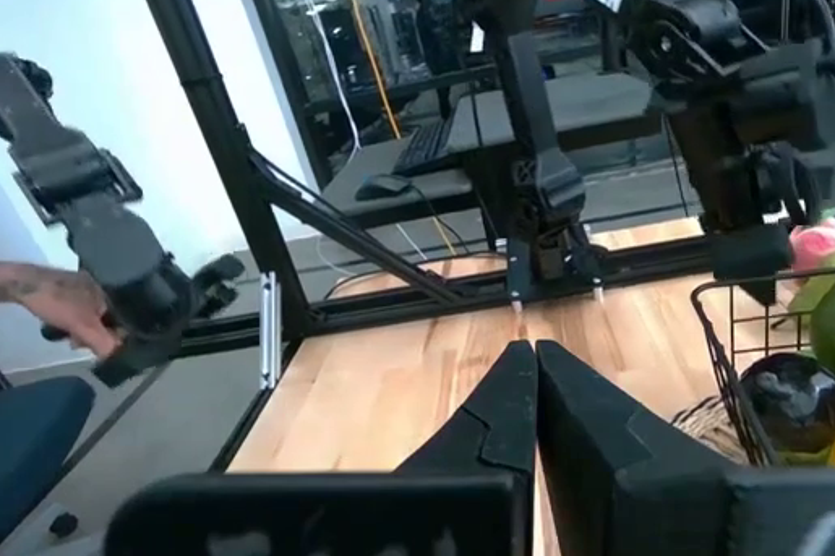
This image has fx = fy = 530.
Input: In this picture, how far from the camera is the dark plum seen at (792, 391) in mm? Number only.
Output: 313
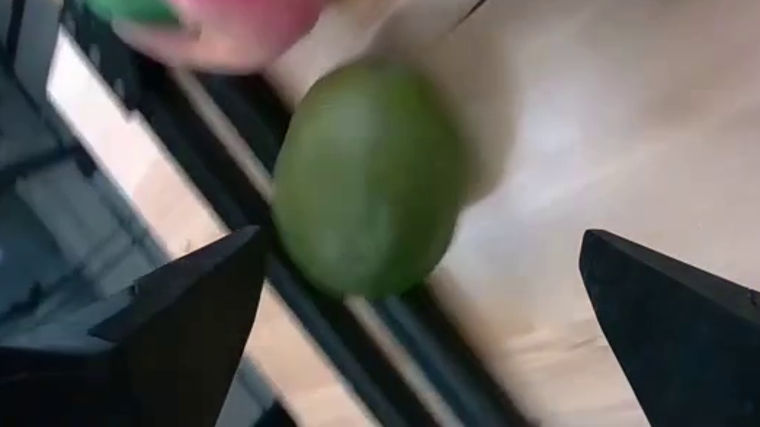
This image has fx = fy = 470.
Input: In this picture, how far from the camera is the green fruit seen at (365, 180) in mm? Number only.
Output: 149
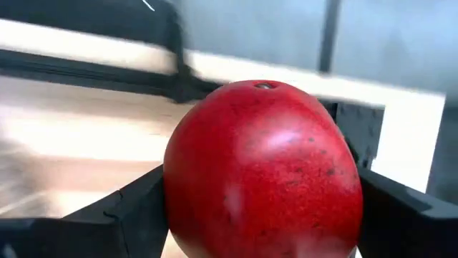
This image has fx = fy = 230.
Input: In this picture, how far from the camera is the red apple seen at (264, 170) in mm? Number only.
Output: 65
